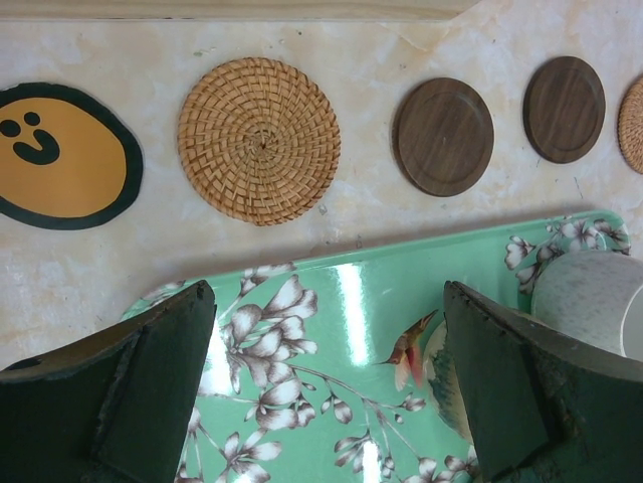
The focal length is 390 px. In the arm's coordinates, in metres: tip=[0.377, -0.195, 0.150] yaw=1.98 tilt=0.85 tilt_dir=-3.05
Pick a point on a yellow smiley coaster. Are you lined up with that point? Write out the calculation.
Yellow smiley coaster: at (60, 155)
Where the gripper would land if it went straight down: (268, 256)
Error right in the image: about -0.121 m
Error up in the image: about 0.065 m
Image right, in the arm's axes = (cos(yaw), sin(yaw)) = (cos(1.98), sin(1.98)) = (-0.398, 0.917)
Image up, in the arm's axes = (-sin(yaw), cos(yaw)) = (-0.917, -0.398)
Move = error right * image right + error up * image up = -0.121 * (-0.398, 0.917) + 0.065 * (-0.917, -0.398) = (-0.011, -0.137) m
New position = tip + move = (0.377, -0.195) + (-0.011, -0.137) = (0.366, -0.332) m
Distance to move = sqrt((-0.011)^2 + (-0.137)^2) = 0.137 m
Lined up (within 0.02 m)? 0.137 >= 0.02, so no
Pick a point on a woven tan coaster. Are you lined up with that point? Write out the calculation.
Woven tan coaster: at (259, 139)
Where the gripper would land if it went straight down: (268, 256)
Error right in the image: about -0.006 m
Error up in the image: about 0.078 m
Image right, in the arm's axes = (cos(yaw), sin(yaw)) = (cos(1.98), sin(1.98)) = (-0.398, 0.917)
Image up, in the arm's axes = (-sin(yaw), cos(yaw)) = (-0.917, -0.398)
Move = error right * image right + error up * image up = -0.006 * (-0.398, 0.917) + 0.078 * (-0.917, -0.398) = (-0.069, -0.037) m
New position = tip + move = (0.377, -0.195) + (-0.069, -0.037) = (0.308, -0.232) m
Distance to move = sqrt((-0.069)^2 + (-0.037)^2) = 0.078 m
Lined up (within 0.02 m)? 0.078 >= 0.02, so no
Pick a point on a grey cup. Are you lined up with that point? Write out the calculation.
Grey cup: at (588, 296)
Where the gripper would land if it went straight down: (268, 256)
Error right in the image: about 0.228 m
Error up in the image: about -0.033 m
Image right, in the arm's axes = (cos(yaw), sin(yaw)) = (cos(1.98), sin(1.98)) = (-0.398, 0.917)
Image up, in the arm's axes = (-sin(yaw), cos(yaw)) = (-0.917, -0.398)
Move = error right * image right + error up * image up = 0.228 * (-0.398, 0.917) + (-0.033) * (-0.917, -0.398) = (-0.060, 0.222) m
New position = tip + move = (0.377, -0.195) + (-0.060, 0.222) = (0.317, 0.027) m
Distance to move = sqrt((-0.060)^2 + 0.222^2) = 0.230 m
Lined up (within 0.02 m)? 0.230 >= 0.02, so no
